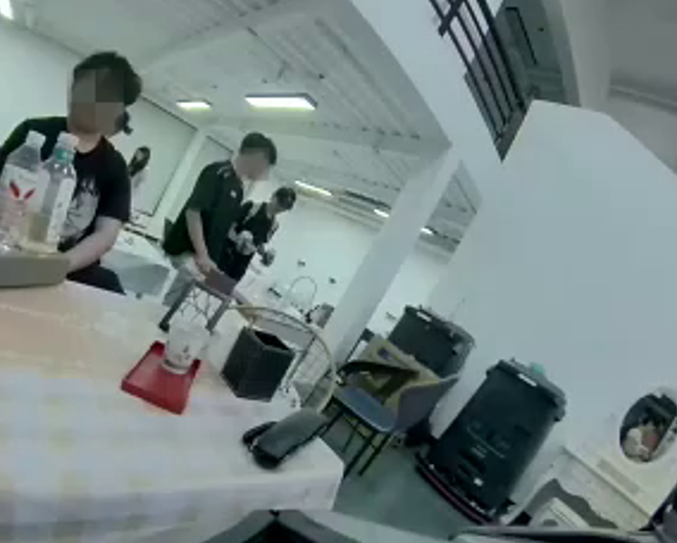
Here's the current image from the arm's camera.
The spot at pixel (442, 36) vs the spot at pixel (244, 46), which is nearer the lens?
That's the spot at pixel (442, 36).
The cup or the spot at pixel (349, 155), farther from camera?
I'd go with the spot at pixel (349, 155).
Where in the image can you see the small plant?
This photo doesn't show any small plant.
